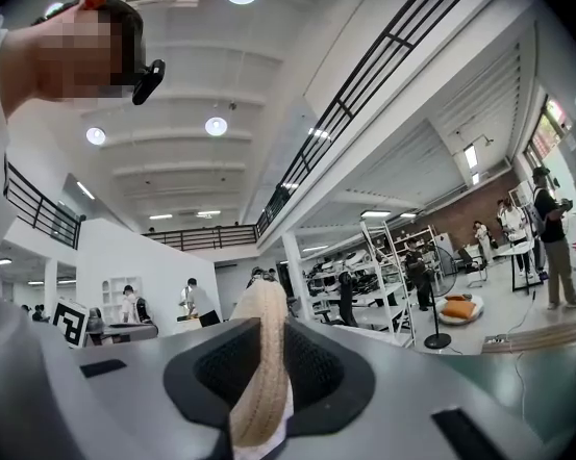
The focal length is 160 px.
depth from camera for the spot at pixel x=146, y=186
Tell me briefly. Roughly 4.66 m from the viewpoint.
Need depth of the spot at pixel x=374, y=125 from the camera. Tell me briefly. Roughly 1.51 m.
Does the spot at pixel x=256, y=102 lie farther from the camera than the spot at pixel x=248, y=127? no
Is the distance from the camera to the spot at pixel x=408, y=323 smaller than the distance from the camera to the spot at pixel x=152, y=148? yes
